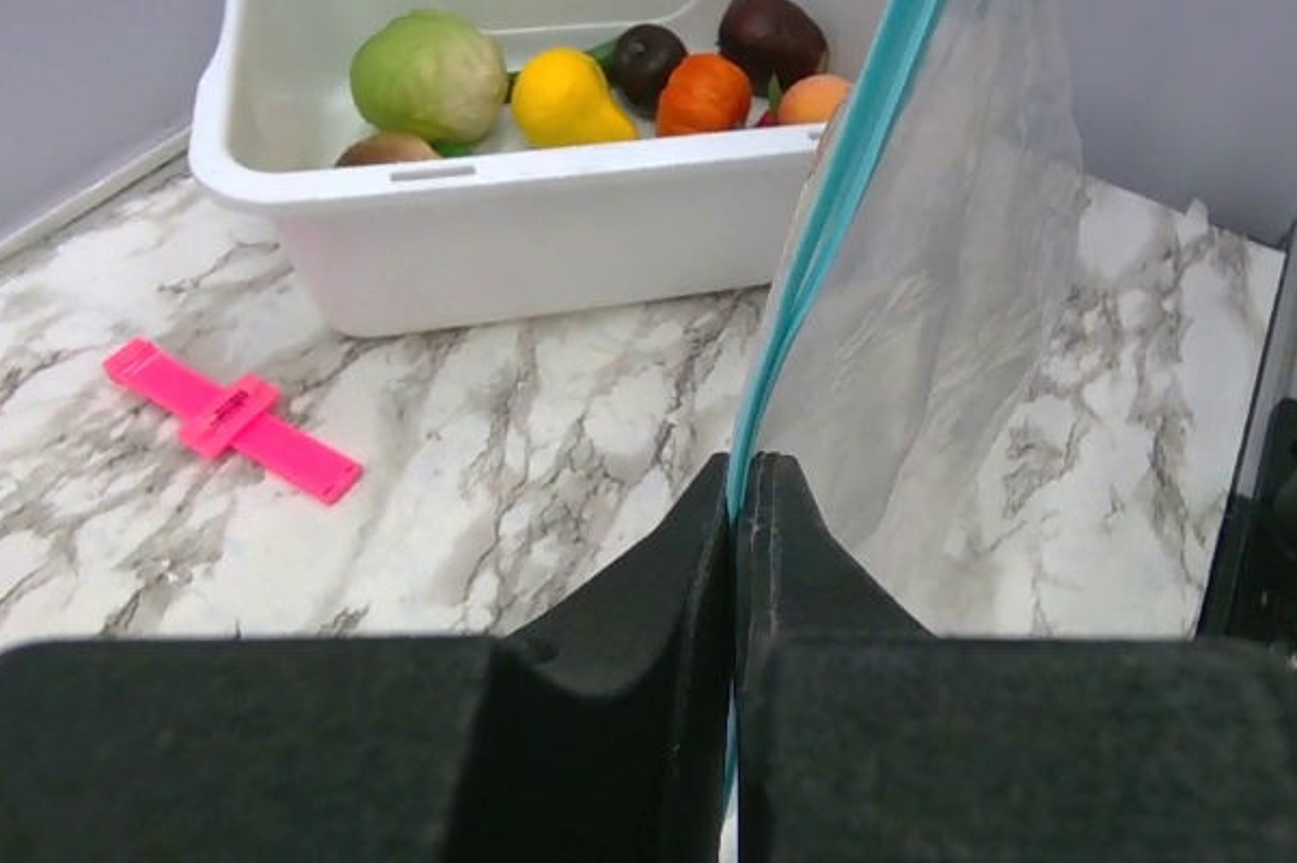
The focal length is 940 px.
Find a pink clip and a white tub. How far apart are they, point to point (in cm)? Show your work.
Pink clip: pixel (227, 421), depth: about 49.7 cm
White tub: pixel (499, 236), depth: about 49.3 cm
Offset in the image plane: about 17.8 cm
Depth offset = 49.7 - 49.3 = 0.4 cm
Distance = sqrt(offset in the image plane^2 + depth offset^2) = sqrt(17.8^2 + 0.4^2) = 17.8 cm
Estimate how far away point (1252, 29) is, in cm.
65.4
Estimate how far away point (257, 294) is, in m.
0.567
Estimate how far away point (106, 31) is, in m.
0.599
